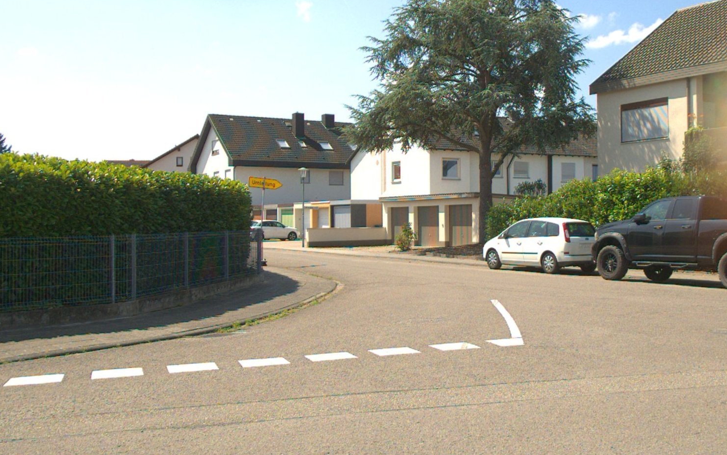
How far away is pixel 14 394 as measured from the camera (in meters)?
7.49

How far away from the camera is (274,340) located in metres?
10.6

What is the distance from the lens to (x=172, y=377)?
7.93 metres

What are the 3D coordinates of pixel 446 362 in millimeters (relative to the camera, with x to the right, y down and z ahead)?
(852, 1317, 8146)

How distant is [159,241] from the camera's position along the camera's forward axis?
14.8 meters

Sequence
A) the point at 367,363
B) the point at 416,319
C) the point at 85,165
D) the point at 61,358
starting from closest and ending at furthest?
1. the point at 367,363
2. the point at 61,358
3. the point at 416,319
4. the point at 85,165

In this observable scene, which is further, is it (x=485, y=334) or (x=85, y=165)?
(x=85, y=165)

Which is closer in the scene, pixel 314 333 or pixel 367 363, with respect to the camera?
pixel 367 363

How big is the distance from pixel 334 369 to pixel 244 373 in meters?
0.92

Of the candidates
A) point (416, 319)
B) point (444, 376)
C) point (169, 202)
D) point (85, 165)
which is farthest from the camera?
point (169, 202)

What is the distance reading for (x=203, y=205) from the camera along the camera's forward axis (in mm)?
16704

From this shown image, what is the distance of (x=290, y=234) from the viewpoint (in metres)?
56.0

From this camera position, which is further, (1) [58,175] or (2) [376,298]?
(2) [376,298]

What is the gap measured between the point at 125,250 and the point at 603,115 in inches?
962

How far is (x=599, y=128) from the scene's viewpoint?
109 ft

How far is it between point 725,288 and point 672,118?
14671 mm

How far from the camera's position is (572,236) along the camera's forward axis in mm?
22793

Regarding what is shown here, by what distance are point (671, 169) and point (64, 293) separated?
1930 cm

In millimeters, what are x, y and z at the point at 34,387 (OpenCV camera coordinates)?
(-3064, 1418, 7640)

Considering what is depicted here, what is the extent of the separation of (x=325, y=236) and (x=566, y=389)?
1540 inches

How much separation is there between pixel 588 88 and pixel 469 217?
9.75 meters

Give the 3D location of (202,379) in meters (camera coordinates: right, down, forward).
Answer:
(-1.57, 1.41, 7.86)

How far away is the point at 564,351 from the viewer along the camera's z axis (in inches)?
347
